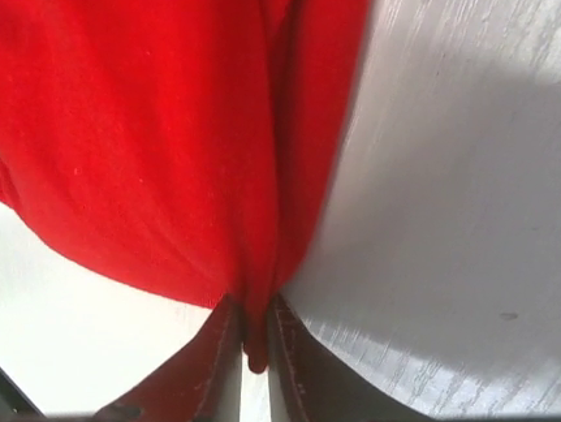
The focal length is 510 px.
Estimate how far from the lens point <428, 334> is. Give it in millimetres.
It's roughly 120 mm from the lens.

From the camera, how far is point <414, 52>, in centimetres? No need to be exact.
About 10 cm.

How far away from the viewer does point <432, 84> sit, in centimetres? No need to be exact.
Depth: 10 cm.

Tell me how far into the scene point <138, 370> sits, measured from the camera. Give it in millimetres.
Around 220 mm.

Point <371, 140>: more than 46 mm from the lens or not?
Yes

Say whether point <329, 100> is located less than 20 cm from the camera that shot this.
Yes

